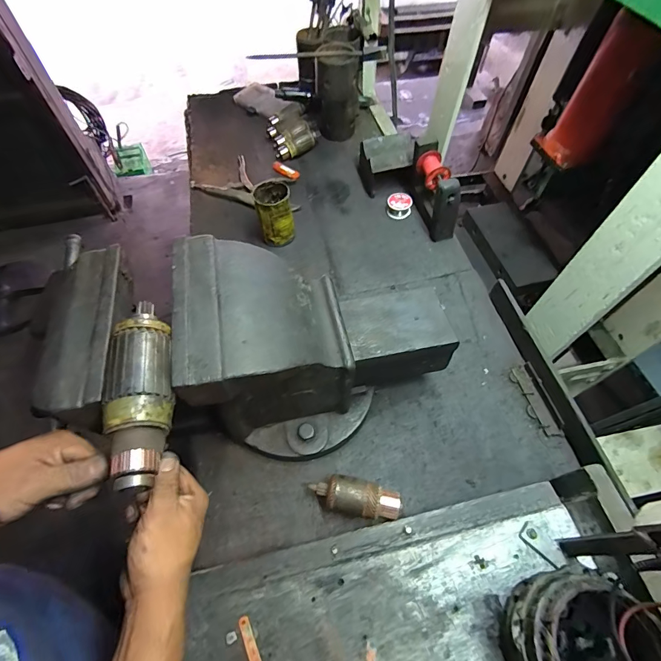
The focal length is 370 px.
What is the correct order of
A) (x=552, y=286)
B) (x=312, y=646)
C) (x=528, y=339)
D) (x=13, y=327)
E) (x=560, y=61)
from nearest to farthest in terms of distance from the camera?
(x=312, y=646)
(x=528, y=339)
(x=552, y=286)
(x=560, y=61)
(x=13, y=327)

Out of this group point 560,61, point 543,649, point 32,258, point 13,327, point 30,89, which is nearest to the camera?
point 543,649

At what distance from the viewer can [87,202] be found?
6.134 feet

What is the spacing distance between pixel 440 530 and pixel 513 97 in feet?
7.980

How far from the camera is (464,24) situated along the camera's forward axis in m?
0.840

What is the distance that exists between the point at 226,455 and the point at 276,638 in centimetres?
23.5

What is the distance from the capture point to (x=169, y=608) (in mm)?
326

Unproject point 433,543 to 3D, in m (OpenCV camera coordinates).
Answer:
(0.134, 0.280, 0.480)

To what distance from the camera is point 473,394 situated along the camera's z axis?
62.8 centimetres

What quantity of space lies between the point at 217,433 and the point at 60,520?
761mm

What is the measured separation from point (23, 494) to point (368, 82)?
3.788 ft

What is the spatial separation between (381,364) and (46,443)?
0.379 meters

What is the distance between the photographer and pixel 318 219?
0.851 m

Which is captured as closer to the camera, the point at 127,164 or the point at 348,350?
the point at 348,350

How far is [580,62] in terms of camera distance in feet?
2.312

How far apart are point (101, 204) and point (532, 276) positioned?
201.3 centimetres

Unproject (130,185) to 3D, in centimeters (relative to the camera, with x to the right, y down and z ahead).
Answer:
(-118.1, -85.6, 216.4)

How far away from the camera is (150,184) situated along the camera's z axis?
218.8cm

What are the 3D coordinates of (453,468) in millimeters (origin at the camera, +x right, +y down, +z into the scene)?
(188, 212, 564)

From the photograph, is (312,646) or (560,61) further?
(560,61)

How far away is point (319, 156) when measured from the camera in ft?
3.259

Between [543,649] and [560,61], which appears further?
[560,61]

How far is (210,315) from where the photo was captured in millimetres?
384
